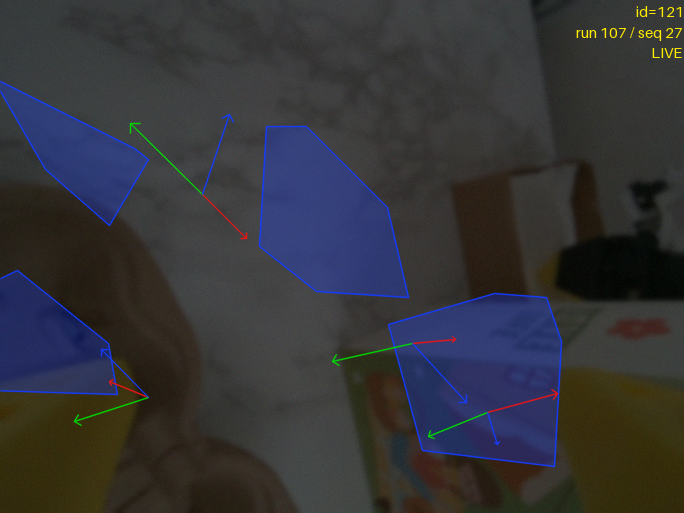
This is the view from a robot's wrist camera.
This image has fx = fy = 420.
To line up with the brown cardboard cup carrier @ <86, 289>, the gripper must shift left.
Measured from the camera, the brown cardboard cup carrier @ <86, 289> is 15 centimetres away.
